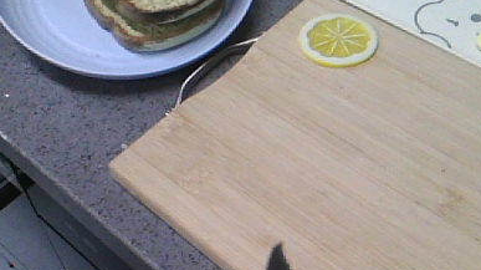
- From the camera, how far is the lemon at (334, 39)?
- Measured from the camera, the lemon at (334, 39) is 18.4 in away.
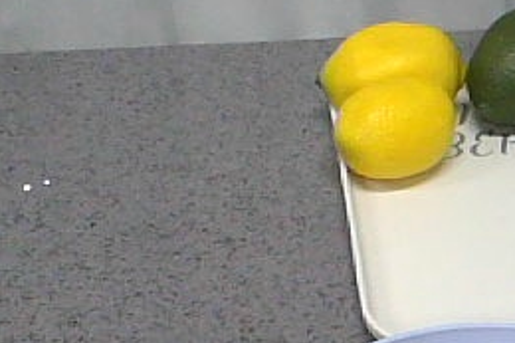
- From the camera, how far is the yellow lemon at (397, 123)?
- Measured from the camera, the yellow lemon at (397, 123) is 21.3 in away.
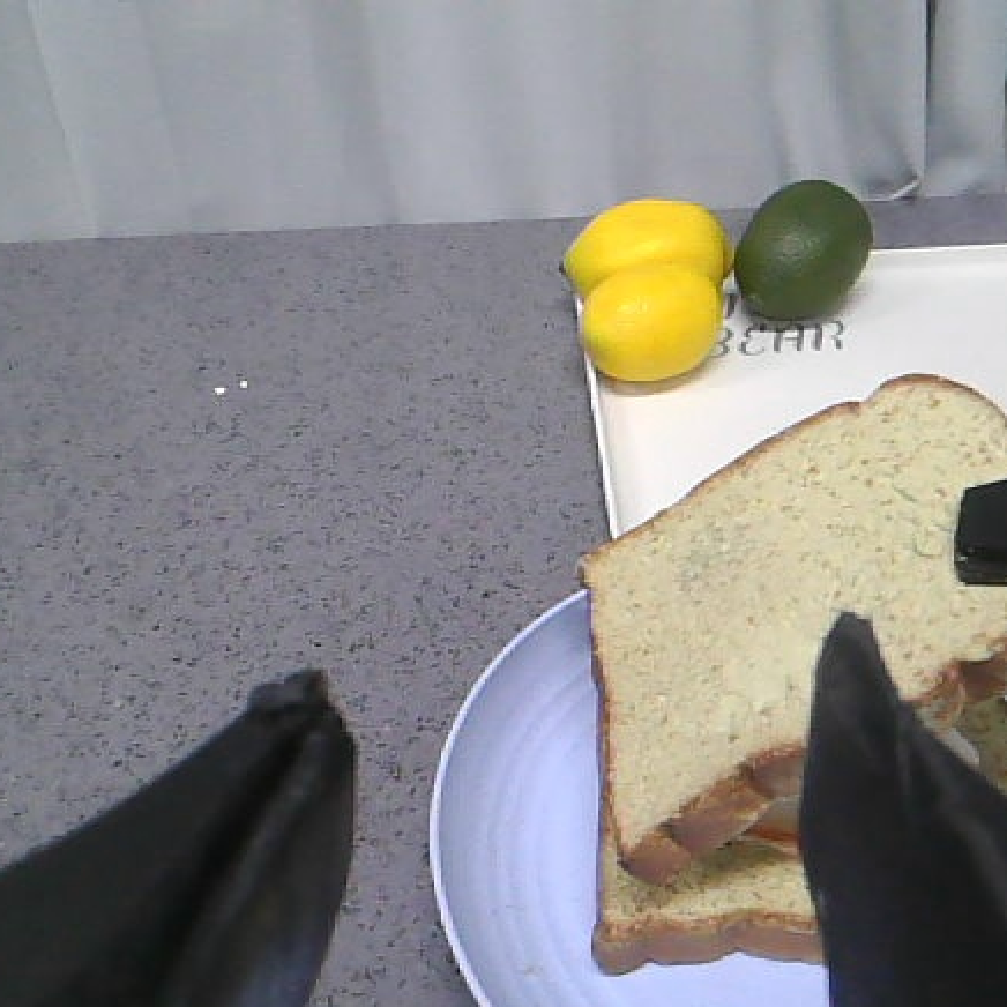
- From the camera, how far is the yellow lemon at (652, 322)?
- Measured from the camera, the yellow lemon at (652, 322) is 21.2 in away.
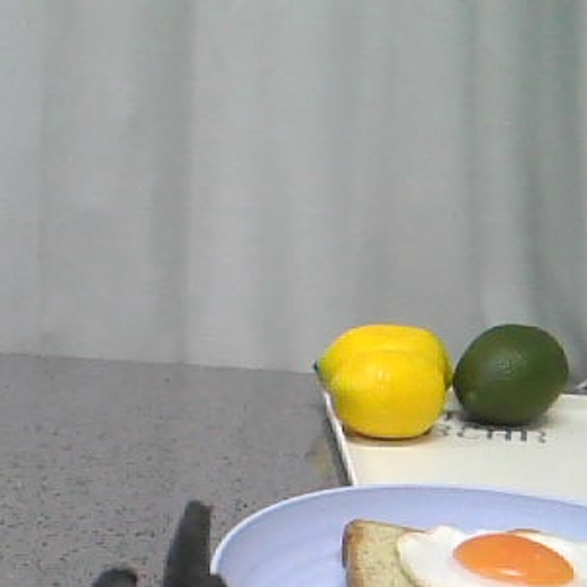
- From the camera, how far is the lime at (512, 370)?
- Measured from the camera, the lime at (512, 370) is 24.3 in away.
